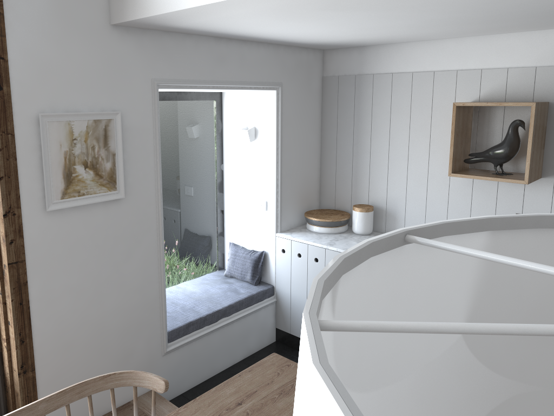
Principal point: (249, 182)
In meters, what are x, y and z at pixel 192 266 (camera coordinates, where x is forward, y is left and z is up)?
(3.89, 0.46, -0.69)

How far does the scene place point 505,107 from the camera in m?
2.97

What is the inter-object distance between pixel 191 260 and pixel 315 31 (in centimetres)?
204

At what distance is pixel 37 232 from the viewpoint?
2328 millimetres

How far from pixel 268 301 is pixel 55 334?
169 centimetres

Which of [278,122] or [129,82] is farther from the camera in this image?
[278,122]

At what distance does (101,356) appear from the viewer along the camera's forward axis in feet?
8.77

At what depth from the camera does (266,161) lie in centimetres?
365

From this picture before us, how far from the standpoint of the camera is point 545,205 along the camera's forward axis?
2884 mm

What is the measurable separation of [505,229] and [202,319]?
303 cm

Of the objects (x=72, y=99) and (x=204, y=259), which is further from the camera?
(x=204, y=259)

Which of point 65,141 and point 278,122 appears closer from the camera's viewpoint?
point 65,141

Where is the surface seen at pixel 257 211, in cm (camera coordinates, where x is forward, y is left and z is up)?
(379, -6, -23)

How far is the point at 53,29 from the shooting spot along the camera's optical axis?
2272 millimetres

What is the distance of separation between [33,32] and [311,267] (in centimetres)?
232

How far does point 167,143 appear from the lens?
357 centimetres

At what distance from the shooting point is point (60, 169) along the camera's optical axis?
2357mm

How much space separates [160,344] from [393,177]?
201cm

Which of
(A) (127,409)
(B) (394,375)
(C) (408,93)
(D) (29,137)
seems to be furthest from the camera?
(C) (408,93)

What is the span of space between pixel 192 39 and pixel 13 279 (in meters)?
1.64

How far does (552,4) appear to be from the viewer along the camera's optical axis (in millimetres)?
2024

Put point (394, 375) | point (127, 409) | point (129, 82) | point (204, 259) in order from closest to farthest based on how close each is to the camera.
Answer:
point (394, 375) → point (129, 82) → point (127, 409) → point (204, 259)

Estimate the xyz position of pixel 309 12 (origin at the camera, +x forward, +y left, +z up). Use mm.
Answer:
(2174, -269, 770)
